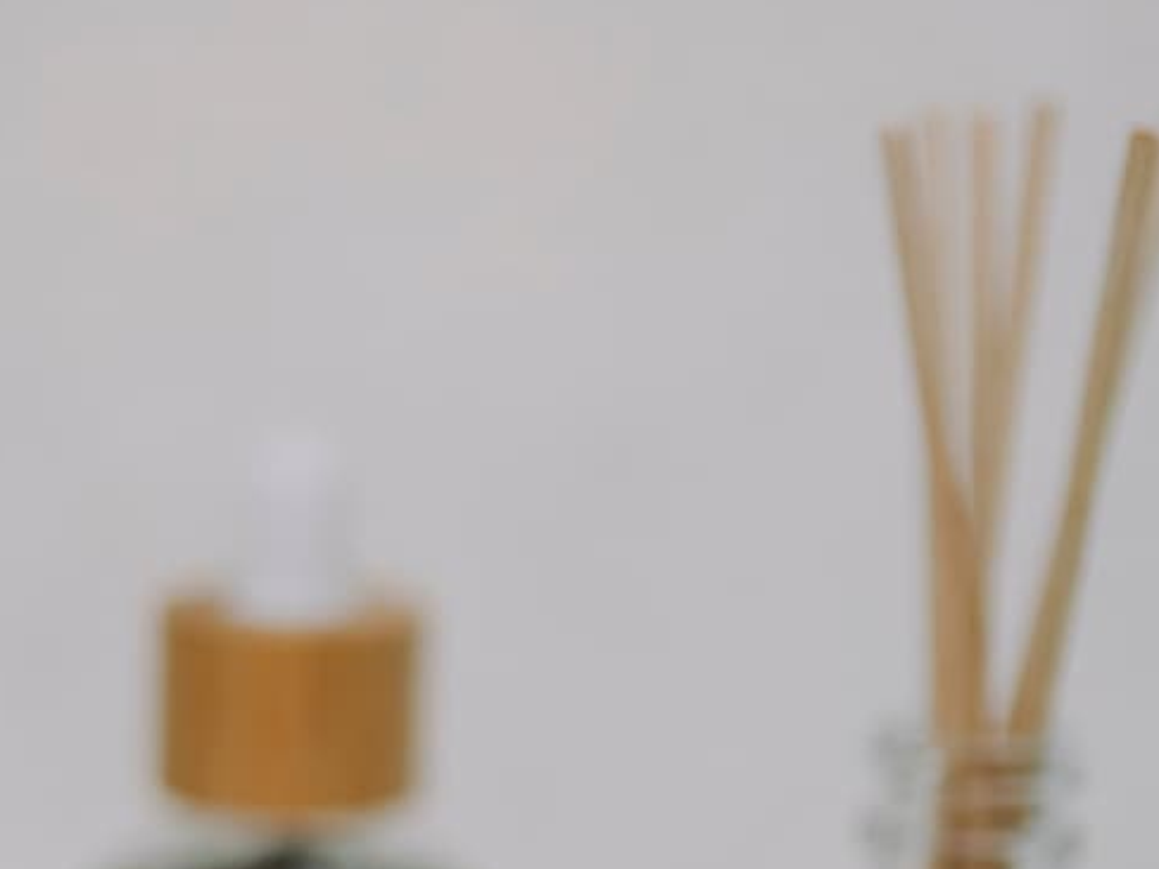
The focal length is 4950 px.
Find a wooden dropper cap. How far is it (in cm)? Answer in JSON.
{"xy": [290, 668], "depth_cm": 53.7}
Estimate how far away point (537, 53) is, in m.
0.69
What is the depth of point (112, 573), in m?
0.72
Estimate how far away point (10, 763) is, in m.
0.74
